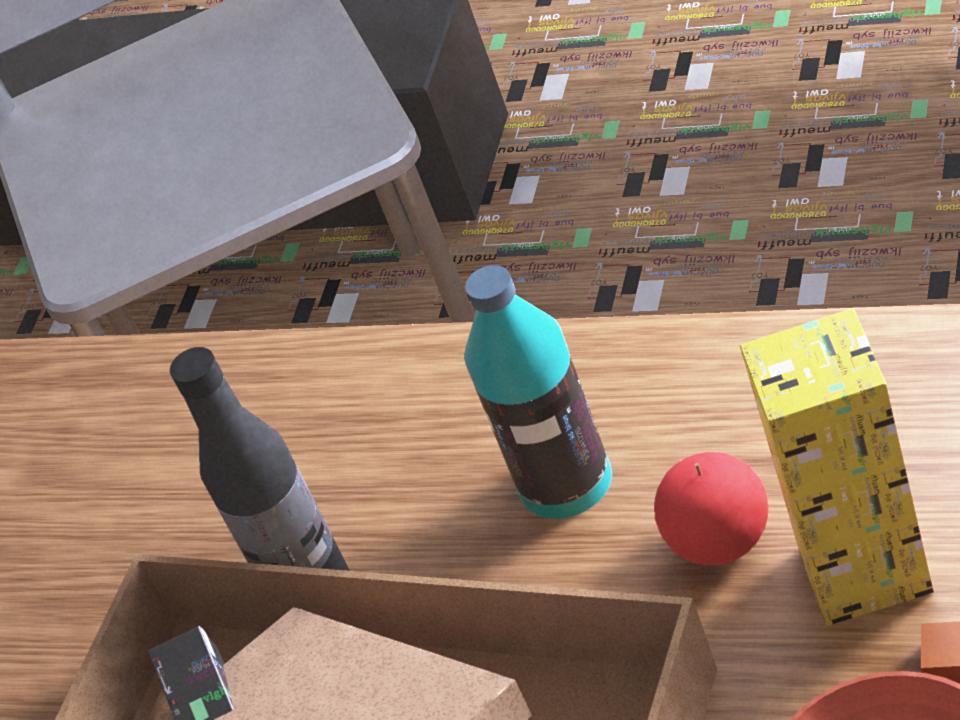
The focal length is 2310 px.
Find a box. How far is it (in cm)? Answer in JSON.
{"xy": [839, 465], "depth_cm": 137.1}
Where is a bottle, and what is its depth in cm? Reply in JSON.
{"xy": [533, 400], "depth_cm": 151.4}
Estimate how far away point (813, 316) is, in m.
1.663
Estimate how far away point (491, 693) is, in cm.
134.2
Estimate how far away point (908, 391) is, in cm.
158.9
